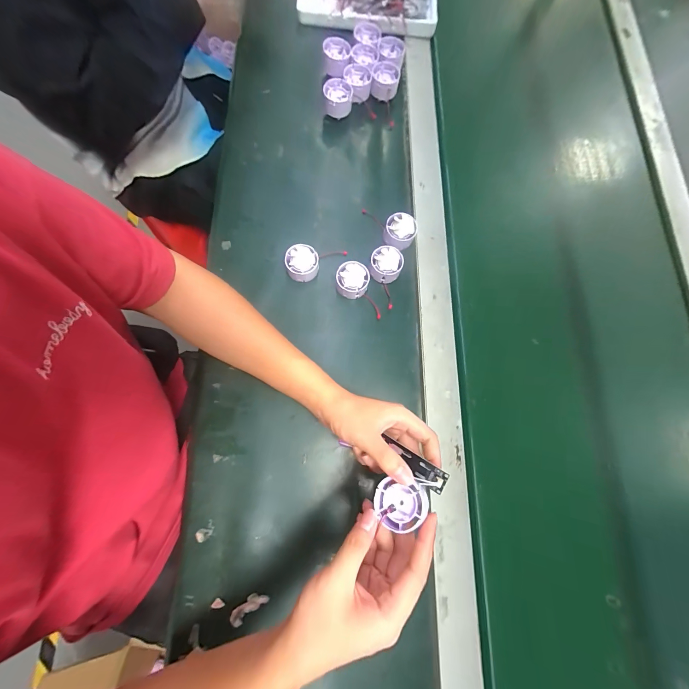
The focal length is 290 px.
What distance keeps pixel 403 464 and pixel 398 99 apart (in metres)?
0.577

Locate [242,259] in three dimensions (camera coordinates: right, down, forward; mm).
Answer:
(-150, -125, 426)

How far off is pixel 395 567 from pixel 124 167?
74.4 centimetres

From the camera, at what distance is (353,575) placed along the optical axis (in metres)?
0.244

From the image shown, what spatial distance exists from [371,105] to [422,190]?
17.8 cm

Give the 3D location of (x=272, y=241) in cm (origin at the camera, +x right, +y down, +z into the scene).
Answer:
(-10.8, -15.6, 43.7)

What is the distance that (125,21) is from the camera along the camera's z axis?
36.6 centimetres

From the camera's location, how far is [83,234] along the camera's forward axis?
244 millimetres

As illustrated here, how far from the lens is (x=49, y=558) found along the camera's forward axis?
248 millimetres

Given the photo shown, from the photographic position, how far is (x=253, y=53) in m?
0.473

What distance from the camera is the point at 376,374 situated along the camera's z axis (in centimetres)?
41.3

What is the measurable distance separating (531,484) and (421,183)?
19.40 inches

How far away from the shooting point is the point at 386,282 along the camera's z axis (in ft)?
1.405

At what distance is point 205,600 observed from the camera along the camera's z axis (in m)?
0.330

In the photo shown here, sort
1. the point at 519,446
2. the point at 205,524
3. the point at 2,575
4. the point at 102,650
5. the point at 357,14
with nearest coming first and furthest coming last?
1. the point at 2,575
2. the point at 205,524
3. the point at 519,446
4. the point at 357,14
5. the point at 102,650

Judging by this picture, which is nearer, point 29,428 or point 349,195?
point 29,428

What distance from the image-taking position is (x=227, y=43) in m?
1.049

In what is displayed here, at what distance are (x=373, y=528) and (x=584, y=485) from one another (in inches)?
13.88

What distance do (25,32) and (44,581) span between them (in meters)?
0.549

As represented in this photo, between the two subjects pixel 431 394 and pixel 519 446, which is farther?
pixel 519 446

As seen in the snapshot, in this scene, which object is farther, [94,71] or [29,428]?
[94,71]

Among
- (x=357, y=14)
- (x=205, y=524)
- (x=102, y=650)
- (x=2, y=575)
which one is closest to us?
(x=2, y=575)

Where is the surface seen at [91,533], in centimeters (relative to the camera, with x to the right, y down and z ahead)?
(-25.6, 19.1, 29.4)
